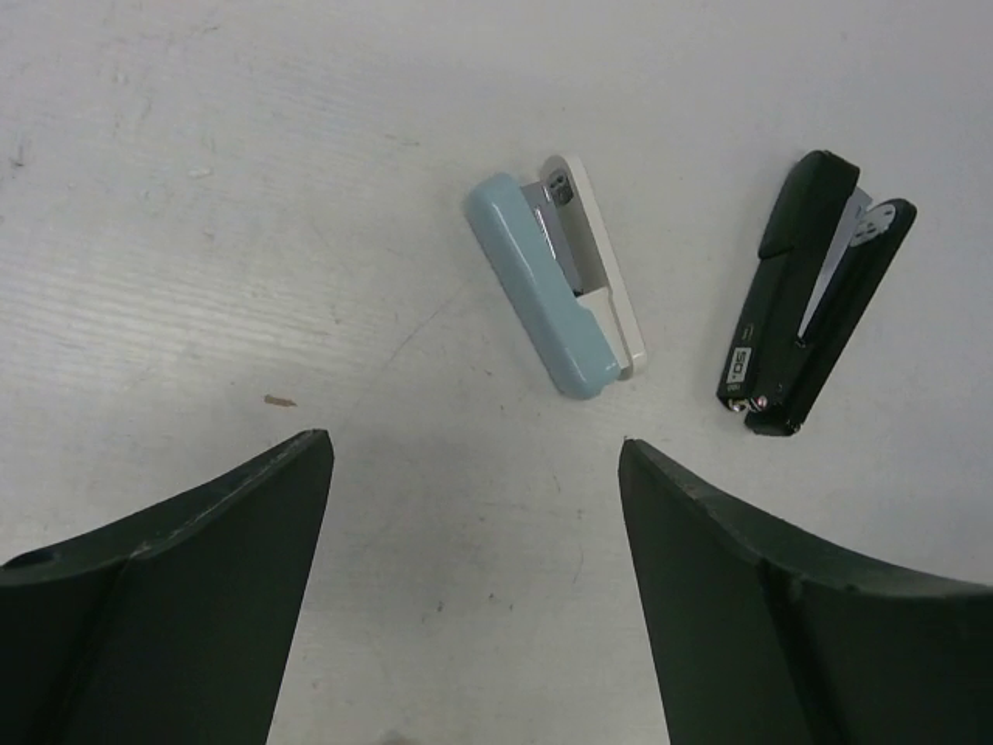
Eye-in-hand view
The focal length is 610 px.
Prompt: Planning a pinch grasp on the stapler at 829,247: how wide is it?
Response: about 5.7 centimetres

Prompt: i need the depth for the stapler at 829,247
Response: about 31.1 centimetres

